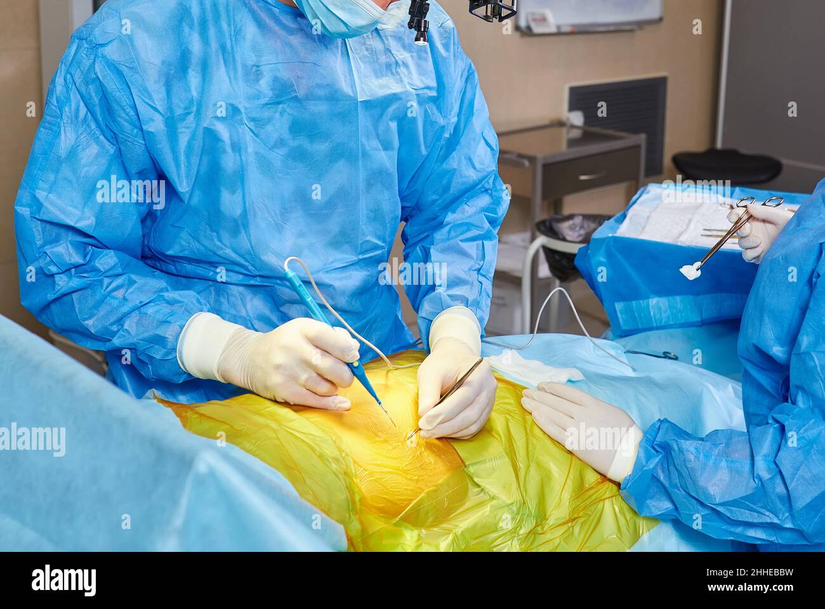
viewer distance to the electrocautery pen (m): 1.5
lens-to-white latex glove located at [271, 359] distance (m): 1.5
distance the electrocautery pen located at [323, 320] to the white latex glove located at [271, 359] (m): 0.1
measured depth of the metal tweezers (m): 1.5
camera-to-spot at pixel [397, 412] distance (m): 1.5
the spot at pixel [113, 286] range from camera (m): 1.5
